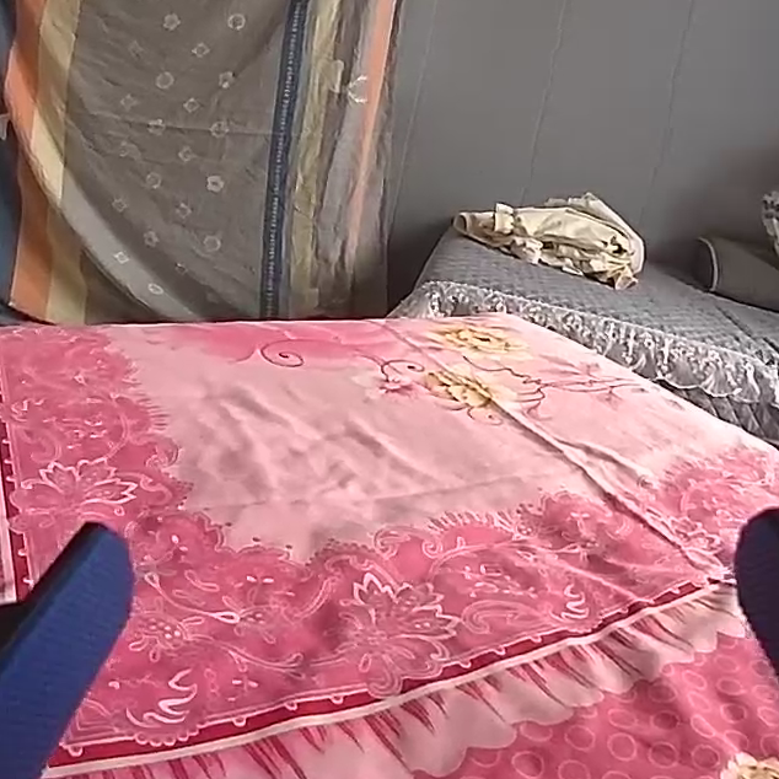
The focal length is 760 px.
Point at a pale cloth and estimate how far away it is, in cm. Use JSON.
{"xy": [579, 236], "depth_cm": 195.3}
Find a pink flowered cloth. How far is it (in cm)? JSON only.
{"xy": [435, 762], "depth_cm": 27.7}
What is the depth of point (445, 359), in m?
0.767
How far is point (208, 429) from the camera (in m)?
0.518
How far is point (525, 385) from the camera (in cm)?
72.9
